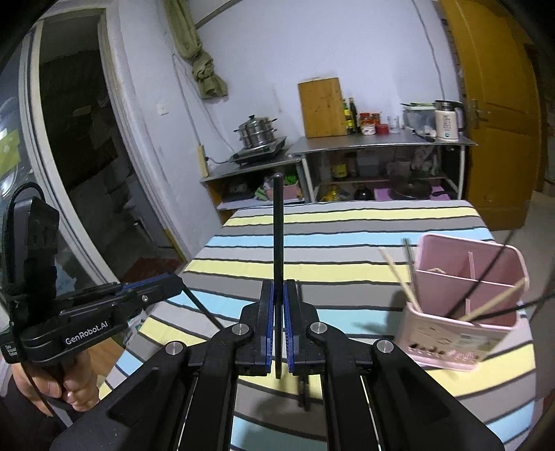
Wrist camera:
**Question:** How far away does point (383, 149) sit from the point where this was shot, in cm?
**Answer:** 131cm

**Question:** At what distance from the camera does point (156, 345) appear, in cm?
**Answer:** 33cm

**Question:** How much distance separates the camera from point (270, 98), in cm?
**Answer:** 142cm

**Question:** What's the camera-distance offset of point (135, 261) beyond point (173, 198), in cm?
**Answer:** 83cm

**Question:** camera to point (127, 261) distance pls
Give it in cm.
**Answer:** 218cm

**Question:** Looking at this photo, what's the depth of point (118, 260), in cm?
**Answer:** 227cm

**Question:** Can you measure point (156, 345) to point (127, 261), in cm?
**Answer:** 246cm

